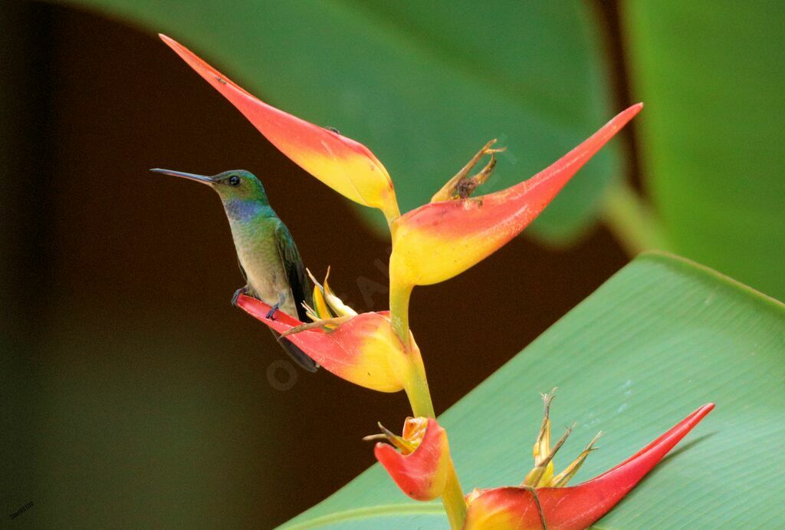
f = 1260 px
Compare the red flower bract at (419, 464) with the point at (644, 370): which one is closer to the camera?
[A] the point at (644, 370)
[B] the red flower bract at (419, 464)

B

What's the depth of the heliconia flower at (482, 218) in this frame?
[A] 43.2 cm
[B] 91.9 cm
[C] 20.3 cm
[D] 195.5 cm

A

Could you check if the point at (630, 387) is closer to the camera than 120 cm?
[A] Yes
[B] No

A

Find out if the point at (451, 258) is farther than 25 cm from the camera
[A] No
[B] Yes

B

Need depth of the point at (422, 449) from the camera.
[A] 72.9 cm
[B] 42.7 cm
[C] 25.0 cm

B

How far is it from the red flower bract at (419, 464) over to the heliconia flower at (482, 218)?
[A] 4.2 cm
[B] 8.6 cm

B

